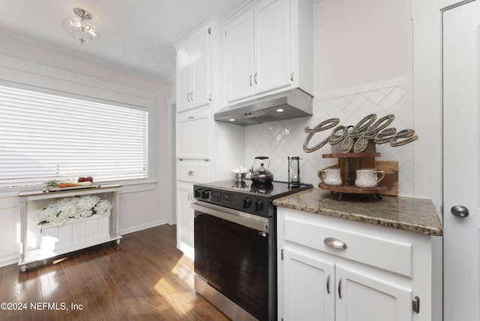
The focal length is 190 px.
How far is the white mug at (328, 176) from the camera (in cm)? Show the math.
Edge pixels: (318, 177), (341, 177)
Real size ≈ 14.5 cm
Size in the image = 341 - 318 = 23 px
Distance from the camera = focal length × real size / size in the image = 190 × 14.5 / 23 = 119.8 cm
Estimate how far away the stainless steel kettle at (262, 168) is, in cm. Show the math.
Edge pixels: (261, 156), (261, 184)
Real size ≈ 25.9 cm
Size in the image = 184 - 156 = 28 px
Distance from the camera = focal length × real size / size in the image = 190 × 25.9 / 28 = 175.8 cm
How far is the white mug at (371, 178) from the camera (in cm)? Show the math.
Edge pixels: (355, 178), (384, 178)
Real size ≈ 16.9 cm
Size in the image = 384 - 355 = 29 px
Distance from the camera = focal length × real size / size in the image = 190 × 16.9 / 29 = 110.7 cm
